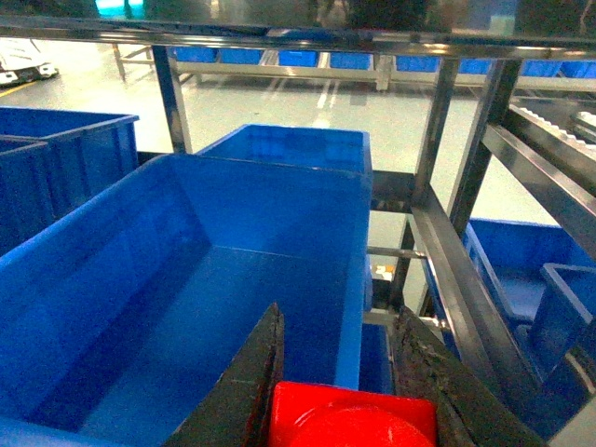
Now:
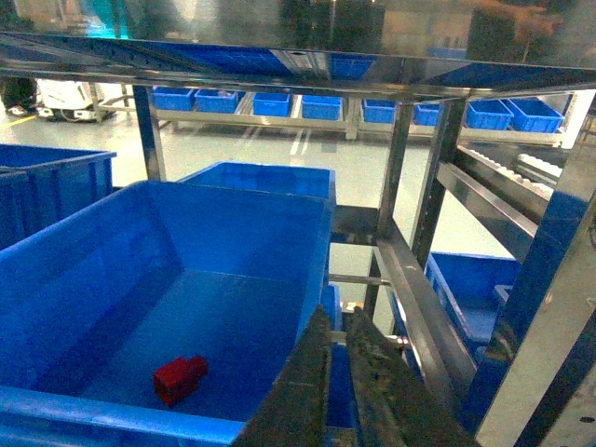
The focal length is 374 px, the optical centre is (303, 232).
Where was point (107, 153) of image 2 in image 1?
[130, 116]
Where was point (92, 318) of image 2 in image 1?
[121, 301]
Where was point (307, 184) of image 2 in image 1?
[339, 148]
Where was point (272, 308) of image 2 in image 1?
[304, 290]
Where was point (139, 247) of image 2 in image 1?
[165, 224]
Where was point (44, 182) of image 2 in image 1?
[67, 151]
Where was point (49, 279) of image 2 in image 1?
[74, 269]
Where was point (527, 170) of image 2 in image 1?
[587, 131]
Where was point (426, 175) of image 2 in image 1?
[471, 137]
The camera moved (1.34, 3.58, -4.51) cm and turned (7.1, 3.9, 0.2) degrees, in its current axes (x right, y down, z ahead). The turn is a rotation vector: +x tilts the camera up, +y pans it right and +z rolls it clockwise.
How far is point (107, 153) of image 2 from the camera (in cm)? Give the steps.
Match in image 1: (130, 116)
Lens distortion: small
With the camera's turn undone = (130, 116) rotated by (-7.1, -3.9, -0.2) degrees = (104, 163)
Shift in y = 163 − 153 = 10 px
Pixels from centre = 163 − 232 = -69 px
Depth = (focal length × move down − pixels from centre × move ahead) ÷ shift = (374 × 3.58 − (-69) × (-4.51)) ÷ 10 = (1338.92 − 311.19) ÷ 10 = 1027.73 ÷ 10 = 102.8 cm
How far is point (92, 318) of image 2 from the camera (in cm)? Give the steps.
Match in image 1: (121, 301)
Lens distortion: small
With the camera's turn undone = (121, 301) rotated by (-7.1, -3.9, -0.2) degrees = (82, 355)
Shift in y = 355 − 318 = 37 px
Pixels from centre = 355 − 232 = 123 px
Depth = (focal length × move down − pixels from centre × move ahead) ÷ shift = (374 × 3.58 − 123 × (-4.51)) ÷ 37 = (1338.92 − (-554.73)) ÷ 37 = 1893.65 ÷ 37 = 51.2 cm
